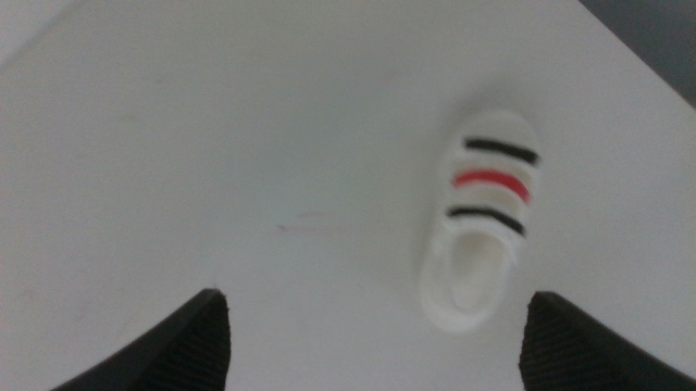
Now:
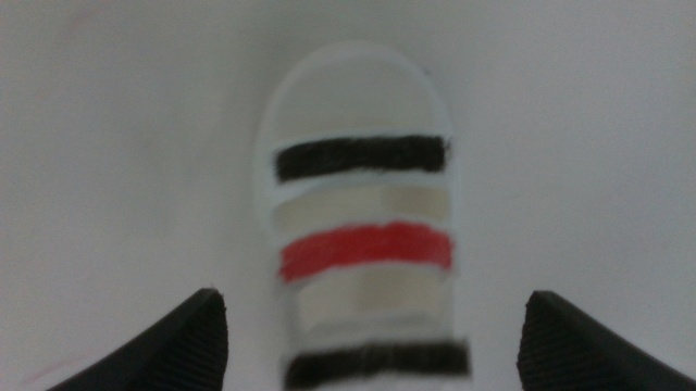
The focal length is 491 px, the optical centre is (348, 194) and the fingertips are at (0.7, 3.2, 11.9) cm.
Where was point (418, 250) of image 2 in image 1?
[516, 189]
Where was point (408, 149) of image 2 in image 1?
[521, 152]
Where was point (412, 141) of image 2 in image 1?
[524, 150]
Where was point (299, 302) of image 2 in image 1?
[457, 196]
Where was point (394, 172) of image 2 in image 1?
[514, 157]
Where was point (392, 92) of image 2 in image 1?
[519, 131]
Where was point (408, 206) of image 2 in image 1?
[517, 171]
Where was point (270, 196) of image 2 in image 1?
[456, 153]
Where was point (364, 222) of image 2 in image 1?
[497, 170]
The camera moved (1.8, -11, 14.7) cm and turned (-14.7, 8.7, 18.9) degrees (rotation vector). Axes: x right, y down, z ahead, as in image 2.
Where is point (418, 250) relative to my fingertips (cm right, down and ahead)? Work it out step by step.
Same point in image 1: (516, 189)
Lens distortion: small
Without the rotation = (516, 189) rotated by (14.7, -8.7, -18.9) degrees = (412, 21)
Shift in y = 21 - 250 = -229 px
Pixels from centre = 21 - 194 = -173 px
Depth = (focal length * move down - pixels from centre * move ahead) / shift = (491 * (-11) - (-173) * 14.7) / (-229) = (-5401 - (-2543.1)) / (-229) = -2857.9 / (-229) = 12.5 cm
Right of the camera = (x - centre x) * depth / focal length = (418 - 348) * 12.5 / 491 = 1.8 cm
Down from the camera = (y - centre y) * depth / focal length = (250 - 194) * 12.5 / 491 = 1.4 cm
From the fingertips = (right, down, depth) - fingertips = (1.8, 1.4, 12.5) - (0.7, 3.2, 11.9) = (1.1, -1.8, 0.6) cm
Between the fingers? maybe
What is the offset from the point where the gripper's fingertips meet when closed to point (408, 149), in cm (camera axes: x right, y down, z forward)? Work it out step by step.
Same point in image 1: (521, 152)
Lens distortion: small
Without the rotation = (521, 152) rotated by (14.7, -8.7, -18.9) degrees = (406, -19)
Shift in y = -19 - 149 = -168 px
Pixels from centre = -19 - 194 = -213 px
Depth = (focal length * move down - pixels from centre * move ahead) / shift = (491 * (-11) - (-213) * 14.7) / (-168) = (-5401 - (-3131.1)) / (-168) = -2269.9 / (-168) = 13.5 cm
Right of the camera = (x - centre x) * depth / focal length = (408 - 348) * 13.5 / 491 = 1.6 cm
Down from the camera = (y - centre y) * depth / focal length = (149 - 194) * 13.5 / 491 = -1.2 cm
From the fingertips = (right, down, depth) - fingertips = (1.6, -1.2, 13.5) - (0.7, 3.2, 11.9) = (0.9, -4.4, 1.6) cm
Between the fingers? no
